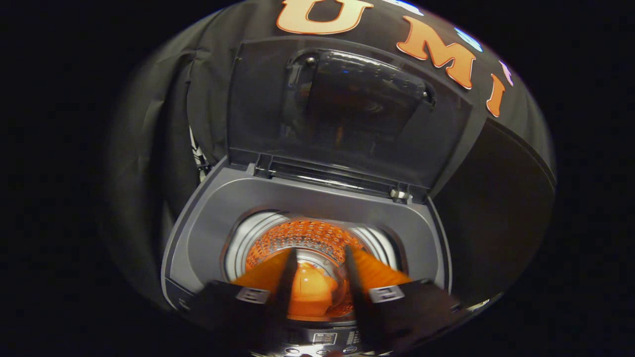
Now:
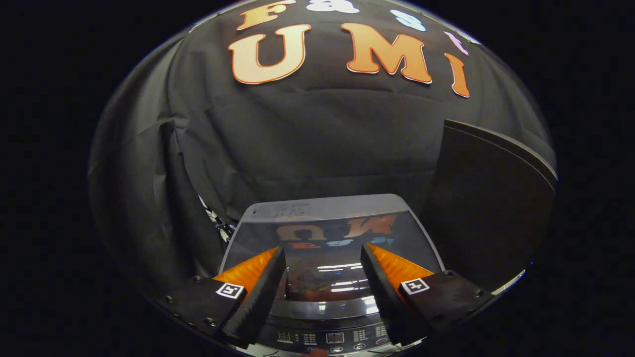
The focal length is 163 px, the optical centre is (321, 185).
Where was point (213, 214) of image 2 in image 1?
[198, 151]
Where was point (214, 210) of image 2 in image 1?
[201, 147]
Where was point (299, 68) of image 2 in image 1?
[348, 30]
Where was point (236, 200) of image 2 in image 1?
[229, 140]
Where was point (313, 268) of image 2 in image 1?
moved
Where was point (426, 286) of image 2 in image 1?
on the gripper
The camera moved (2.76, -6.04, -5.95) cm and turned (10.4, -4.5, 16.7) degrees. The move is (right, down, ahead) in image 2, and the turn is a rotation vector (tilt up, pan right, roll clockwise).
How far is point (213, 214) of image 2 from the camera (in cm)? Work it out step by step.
In image 1: (198, 151)
Lens distortion: too large to triangulate
Depth ≈ 65.6 cm
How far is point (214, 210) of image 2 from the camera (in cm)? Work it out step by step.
In image 1: (201, 147)
Lens distortion: too large to triangulate
Depth ≈ 64.1 cm
